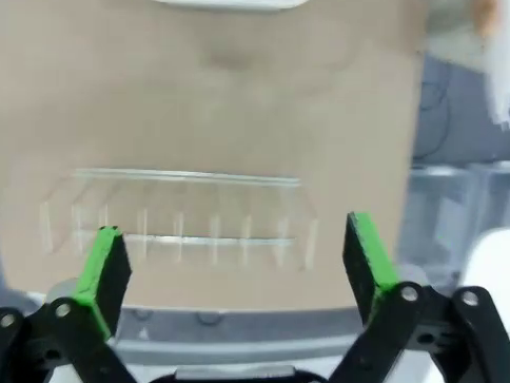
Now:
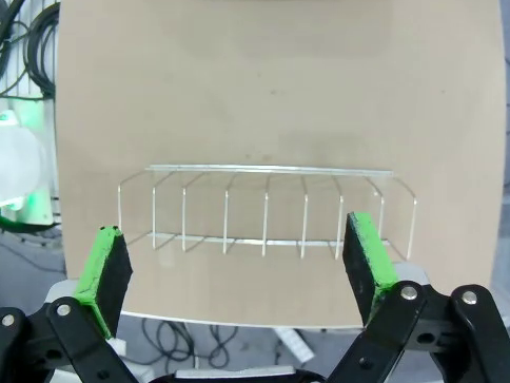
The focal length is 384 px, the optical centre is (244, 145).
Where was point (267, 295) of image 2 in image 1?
[182, 285]
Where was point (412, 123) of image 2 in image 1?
[320, 137]
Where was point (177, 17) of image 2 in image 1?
[96, 23]
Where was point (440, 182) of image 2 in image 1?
[343, 190]
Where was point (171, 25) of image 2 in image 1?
[89, 32]
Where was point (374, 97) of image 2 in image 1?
[285, 112]
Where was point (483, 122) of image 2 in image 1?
[389, 138]
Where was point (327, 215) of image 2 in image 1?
[236, 217]
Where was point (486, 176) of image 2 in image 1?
[388, 186]
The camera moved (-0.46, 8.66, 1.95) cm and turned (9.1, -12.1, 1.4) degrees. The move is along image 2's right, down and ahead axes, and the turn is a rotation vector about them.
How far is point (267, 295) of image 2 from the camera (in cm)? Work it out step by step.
Match in image 1: (182, 285)
Lens distortion: too large to triangulate
Estimated depth ≈ 46.4 cm
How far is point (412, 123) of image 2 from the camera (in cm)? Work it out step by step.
Match in image 1: (320, 137)
Lens distortion: too large to triangulate
Estimated depth ≈ 43.1 cm
